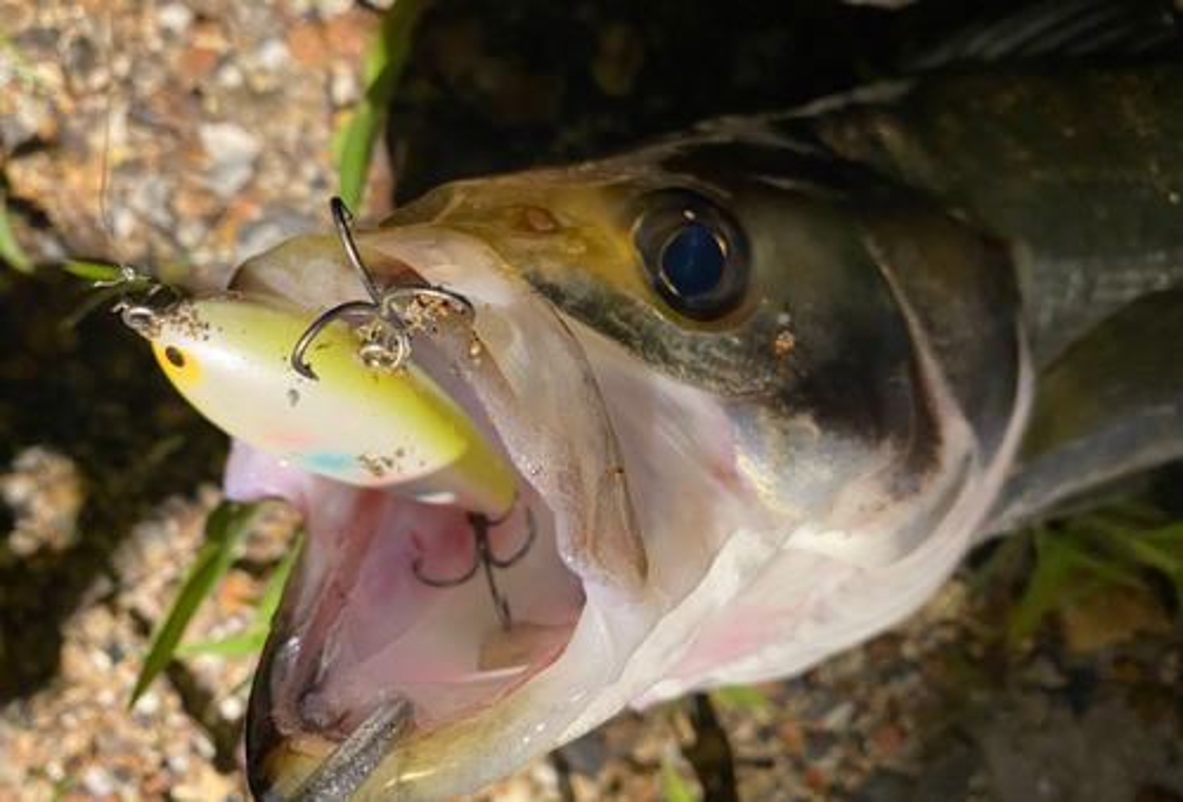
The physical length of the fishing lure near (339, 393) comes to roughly 5.9 cm.
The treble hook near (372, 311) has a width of 2.0 cm.
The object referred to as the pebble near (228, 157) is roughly 1.4 cm long.
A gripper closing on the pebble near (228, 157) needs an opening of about 0.9 cm.
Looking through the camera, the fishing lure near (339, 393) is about 19.3 cm away.
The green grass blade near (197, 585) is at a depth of 28.9 cm.
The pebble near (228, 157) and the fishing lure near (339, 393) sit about 12.6 cm from each other.
